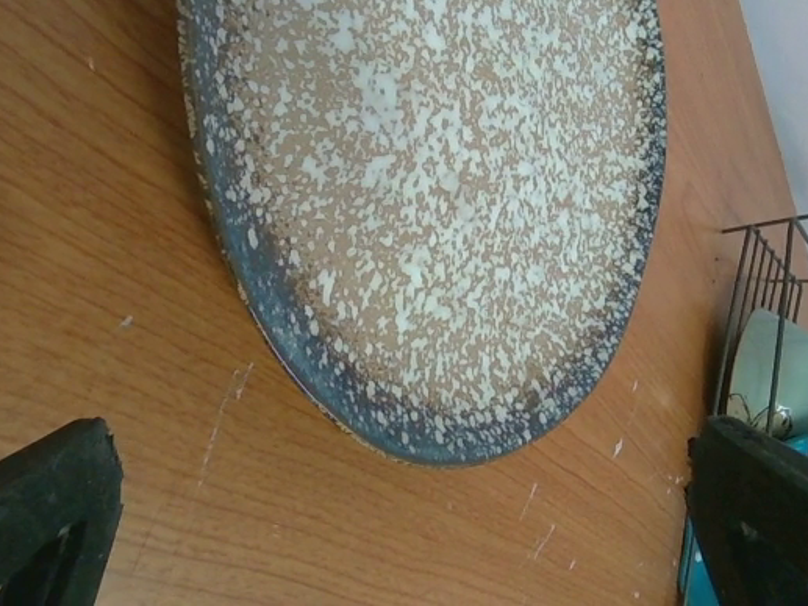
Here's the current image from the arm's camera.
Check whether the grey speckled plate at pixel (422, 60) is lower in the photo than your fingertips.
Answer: no
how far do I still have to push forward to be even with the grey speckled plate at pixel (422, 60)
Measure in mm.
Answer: 139
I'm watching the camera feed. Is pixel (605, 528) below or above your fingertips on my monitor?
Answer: below
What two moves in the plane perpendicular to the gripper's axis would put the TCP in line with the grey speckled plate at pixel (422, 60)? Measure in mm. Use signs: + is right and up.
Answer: 7, 38
